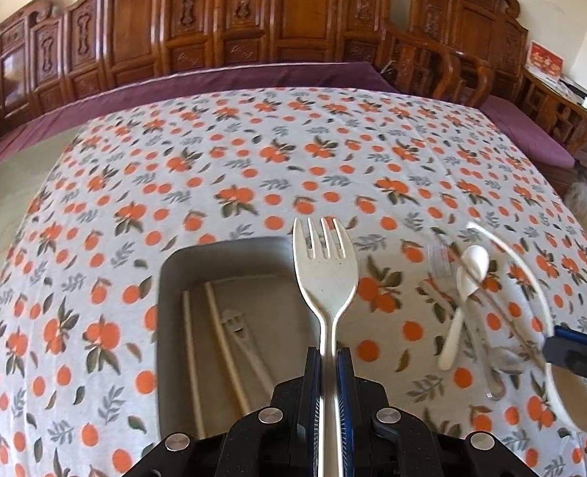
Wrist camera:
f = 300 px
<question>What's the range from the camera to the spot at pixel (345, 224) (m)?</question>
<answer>The spot at pixel (345, 224) sits about 0.34 m away.</answer>
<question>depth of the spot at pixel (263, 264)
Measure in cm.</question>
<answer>I'd say 27 cm.</answer>
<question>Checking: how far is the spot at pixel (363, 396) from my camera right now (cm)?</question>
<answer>I'd say 8 cm.</answer>
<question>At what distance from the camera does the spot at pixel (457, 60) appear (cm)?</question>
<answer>I'd estimate 64 cm.</answer>
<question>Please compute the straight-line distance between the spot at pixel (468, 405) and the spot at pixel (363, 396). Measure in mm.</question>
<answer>roughly 203 mm</answer>
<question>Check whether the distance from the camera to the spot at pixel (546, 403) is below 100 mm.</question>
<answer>No</answer>
